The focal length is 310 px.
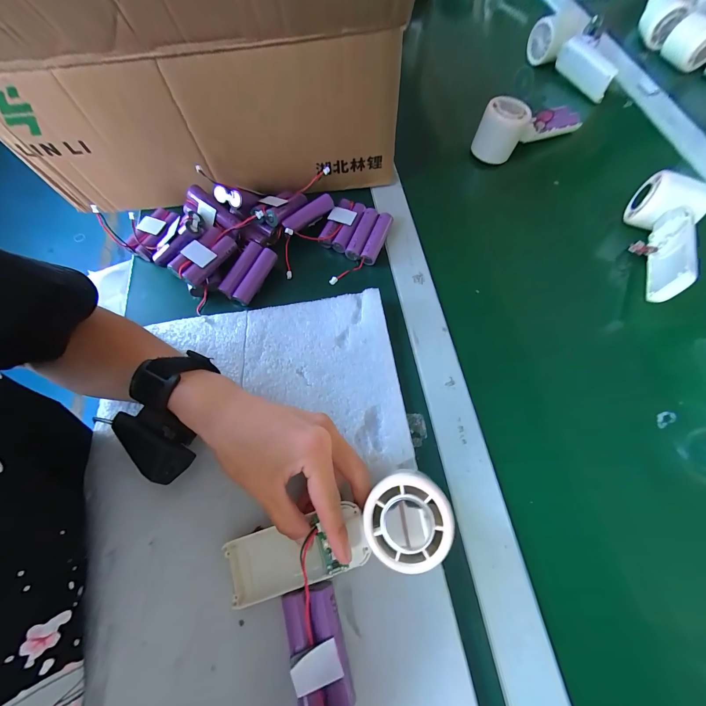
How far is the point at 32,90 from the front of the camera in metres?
0.264

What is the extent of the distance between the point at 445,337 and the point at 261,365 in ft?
0.614

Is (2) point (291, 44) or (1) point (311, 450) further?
(2) point (291, 44)

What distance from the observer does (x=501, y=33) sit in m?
0.813

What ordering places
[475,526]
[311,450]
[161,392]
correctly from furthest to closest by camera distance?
1. [475,526]
2. [161,392]
3. [311,450]

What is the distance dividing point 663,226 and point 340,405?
40.3 centimetres

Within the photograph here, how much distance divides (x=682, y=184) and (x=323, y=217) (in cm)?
39.8

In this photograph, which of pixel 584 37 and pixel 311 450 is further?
pixel 584 37

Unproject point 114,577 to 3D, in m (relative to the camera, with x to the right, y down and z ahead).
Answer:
(-0.170, 0.161, 0.221)

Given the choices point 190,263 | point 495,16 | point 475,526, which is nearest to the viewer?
point 475,526

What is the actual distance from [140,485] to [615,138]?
1138 mm

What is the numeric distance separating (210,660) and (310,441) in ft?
0.551

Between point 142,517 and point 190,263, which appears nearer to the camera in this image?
point 142,517

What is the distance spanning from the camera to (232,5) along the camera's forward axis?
8.38 inches

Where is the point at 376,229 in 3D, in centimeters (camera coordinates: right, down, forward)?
(2.7, -14.1, 35.4)

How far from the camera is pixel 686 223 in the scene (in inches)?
12.48

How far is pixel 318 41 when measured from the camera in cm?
26.3

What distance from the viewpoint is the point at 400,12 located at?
0.243m

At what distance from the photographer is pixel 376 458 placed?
0.261 metres

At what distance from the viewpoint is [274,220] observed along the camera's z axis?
1.127 ft

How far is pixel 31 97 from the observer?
268mm

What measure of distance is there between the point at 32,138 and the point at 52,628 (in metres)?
0.408

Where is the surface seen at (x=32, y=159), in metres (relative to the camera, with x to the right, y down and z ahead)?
(-0.332, -0.201, 0.321)
